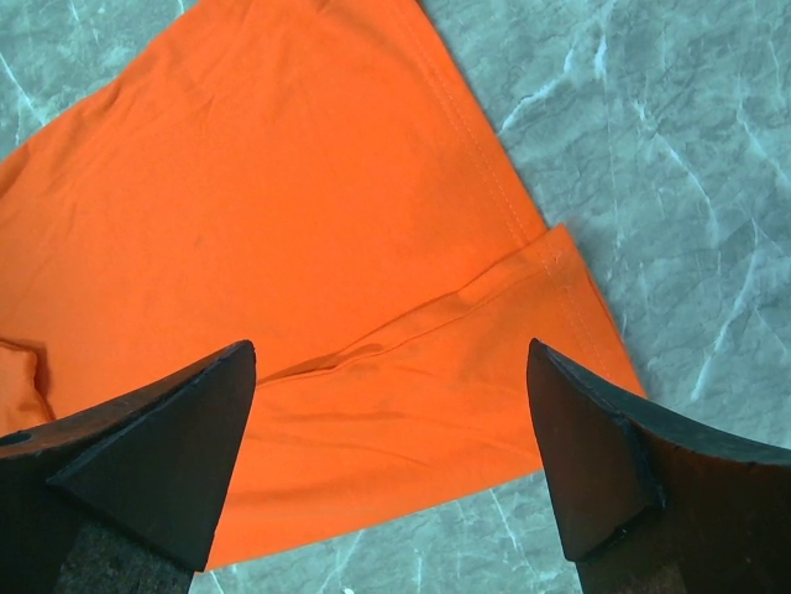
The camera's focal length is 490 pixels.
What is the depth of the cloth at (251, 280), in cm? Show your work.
True size ≈ 32.7 cm
Opposite edges: (118, 76), (403, 512)
Size in pixels = √((403 - 118)² + (512 - 76)²) = 521 px
Depth = focal length · true size / size in pixels = 490 · 32.7 / 521 = 30.8 cm
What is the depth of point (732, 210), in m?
0.24
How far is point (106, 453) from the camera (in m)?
0.08
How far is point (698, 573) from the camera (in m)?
0.07
